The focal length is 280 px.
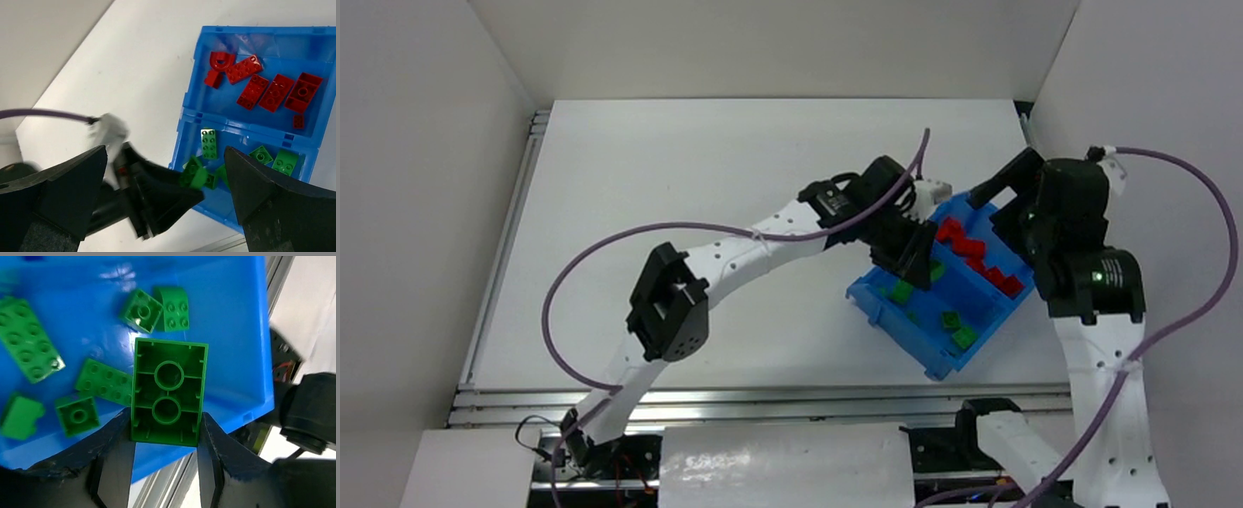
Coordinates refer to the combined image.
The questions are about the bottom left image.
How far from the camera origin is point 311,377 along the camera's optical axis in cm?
30.9

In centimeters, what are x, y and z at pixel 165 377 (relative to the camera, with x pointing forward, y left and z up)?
(12.9, 0.1, 0.2)

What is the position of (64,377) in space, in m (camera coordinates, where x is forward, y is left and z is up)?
(0.257, 0.095, 0.004)

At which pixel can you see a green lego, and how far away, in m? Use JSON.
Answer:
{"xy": [167, 391], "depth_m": 0.128}

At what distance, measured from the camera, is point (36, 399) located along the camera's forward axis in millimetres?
246

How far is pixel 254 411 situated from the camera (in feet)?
0.80

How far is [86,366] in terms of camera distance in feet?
0.84

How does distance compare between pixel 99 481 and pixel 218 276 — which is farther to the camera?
pixel 218 276

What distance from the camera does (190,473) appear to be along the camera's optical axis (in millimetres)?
373

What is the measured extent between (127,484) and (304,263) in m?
0.43

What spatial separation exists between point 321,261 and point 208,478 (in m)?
0.47

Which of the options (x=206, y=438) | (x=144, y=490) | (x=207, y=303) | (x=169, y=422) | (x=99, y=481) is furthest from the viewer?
(x=144, y=490)

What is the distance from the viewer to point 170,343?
0.12 meters

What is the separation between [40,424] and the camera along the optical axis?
0.25 m

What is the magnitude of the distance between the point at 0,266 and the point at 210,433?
12.1cm

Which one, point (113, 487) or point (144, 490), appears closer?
point (113, 487)

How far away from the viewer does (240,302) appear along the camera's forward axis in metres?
0.24
